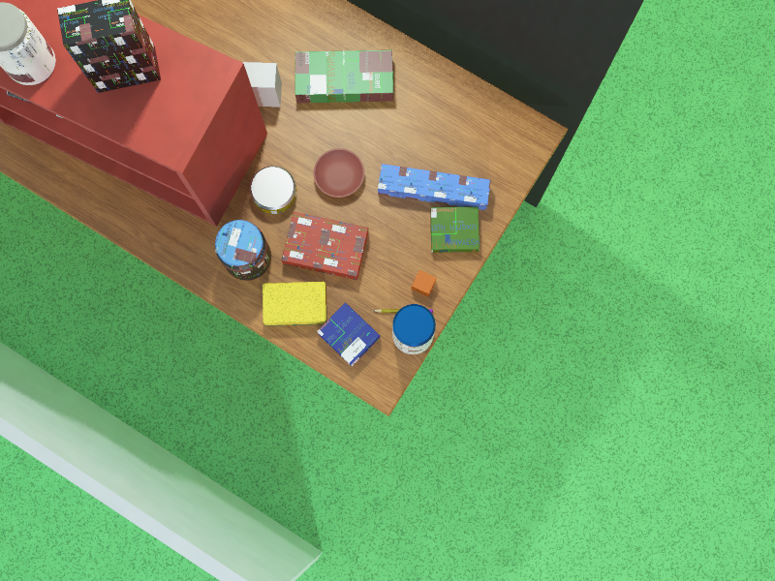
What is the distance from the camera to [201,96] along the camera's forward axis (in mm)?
1585

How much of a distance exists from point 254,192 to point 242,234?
0.425ft

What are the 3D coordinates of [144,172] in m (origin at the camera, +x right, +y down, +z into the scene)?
(-0.414, -0.201, 1.720)

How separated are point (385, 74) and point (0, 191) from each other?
1.251 meters

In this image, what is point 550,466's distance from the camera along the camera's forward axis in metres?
2.483

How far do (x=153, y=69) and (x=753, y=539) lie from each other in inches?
71.01

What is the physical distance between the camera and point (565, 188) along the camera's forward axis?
2622 mm

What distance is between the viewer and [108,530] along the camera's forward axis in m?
2.455

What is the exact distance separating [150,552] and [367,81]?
4.216 ft

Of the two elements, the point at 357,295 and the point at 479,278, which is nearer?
the point at 357,295

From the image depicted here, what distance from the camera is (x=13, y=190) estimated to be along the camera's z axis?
2624 millimetres

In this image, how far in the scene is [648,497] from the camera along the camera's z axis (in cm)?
246.7

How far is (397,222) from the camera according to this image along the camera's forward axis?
1875mm

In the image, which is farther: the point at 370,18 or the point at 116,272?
the point at 116,272

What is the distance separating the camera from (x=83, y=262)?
2.586m

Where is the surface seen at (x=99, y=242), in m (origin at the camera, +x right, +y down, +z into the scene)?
(-0.742, -0.123, 2.596)
